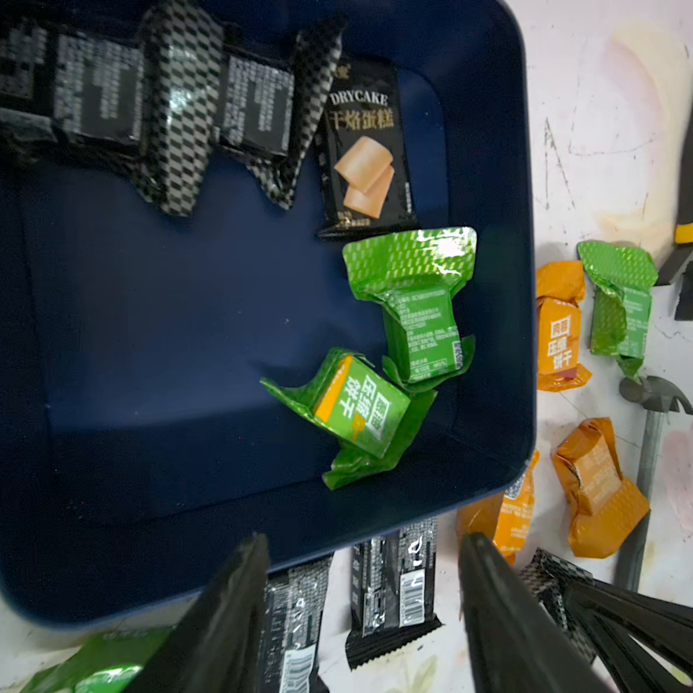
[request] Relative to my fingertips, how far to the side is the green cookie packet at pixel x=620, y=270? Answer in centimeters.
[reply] 17.2 cm right
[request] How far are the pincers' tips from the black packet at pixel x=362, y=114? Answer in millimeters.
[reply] 162 mm
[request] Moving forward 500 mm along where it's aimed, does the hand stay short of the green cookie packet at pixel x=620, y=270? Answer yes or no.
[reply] no
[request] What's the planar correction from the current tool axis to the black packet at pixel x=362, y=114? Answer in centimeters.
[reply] 0.1 cm left, then 9.3 cm up
